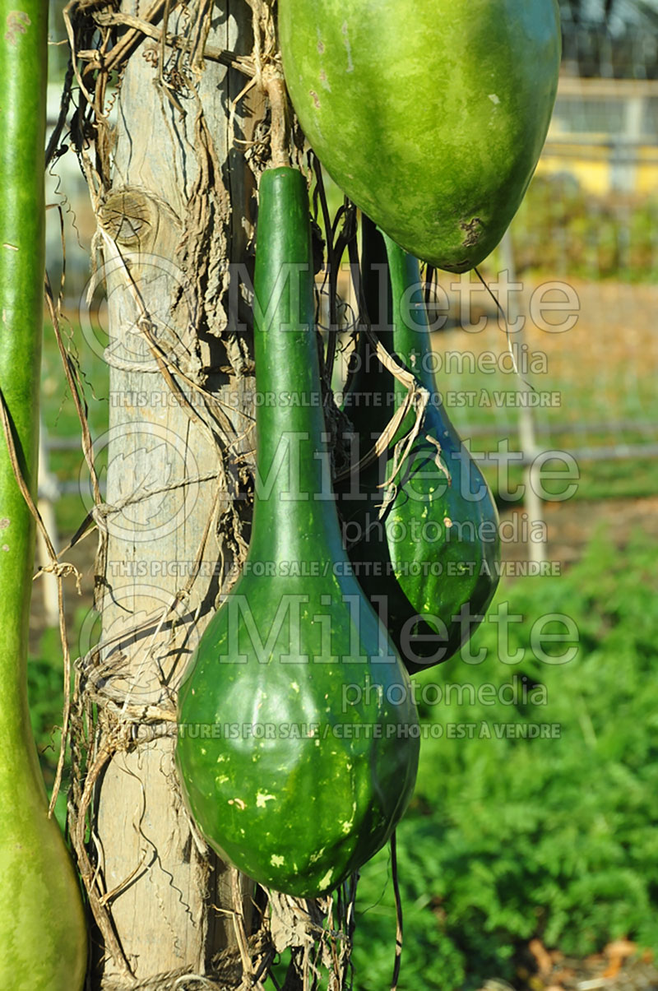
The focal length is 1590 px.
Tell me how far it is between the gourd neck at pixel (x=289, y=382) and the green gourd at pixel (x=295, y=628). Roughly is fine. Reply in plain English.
Around 12 cm, point to point.
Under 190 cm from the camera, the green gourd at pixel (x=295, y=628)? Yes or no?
Yes.
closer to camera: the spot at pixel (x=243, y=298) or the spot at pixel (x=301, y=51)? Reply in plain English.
It looks like the spot at pixel (x=301, y=51) is nearer.
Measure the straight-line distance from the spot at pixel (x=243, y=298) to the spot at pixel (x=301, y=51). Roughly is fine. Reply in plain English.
I'd say 16 cm.
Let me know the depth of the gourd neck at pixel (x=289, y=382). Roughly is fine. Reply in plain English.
Close to 79 cm.
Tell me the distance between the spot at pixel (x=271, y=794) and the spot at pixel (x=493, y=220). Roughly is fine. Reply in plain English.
Looks like 29 cm.
